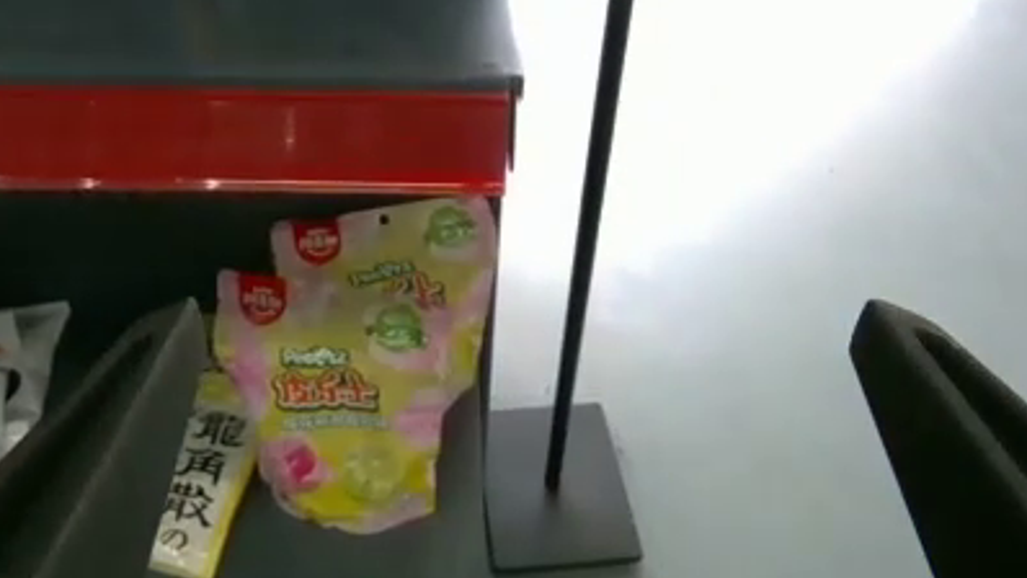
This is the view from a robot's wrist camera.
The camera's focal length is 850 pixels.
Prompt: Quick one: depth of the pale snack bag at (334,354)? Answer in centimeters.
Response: 60cm

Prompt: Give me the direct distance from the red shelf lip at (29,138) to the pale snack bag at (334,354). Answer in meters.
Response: 0.29m

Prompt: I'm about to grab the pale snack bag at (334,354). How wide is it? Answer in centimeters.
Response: 15cm

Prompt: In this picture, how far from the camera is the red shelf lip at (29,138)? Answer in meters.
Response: 0.34m

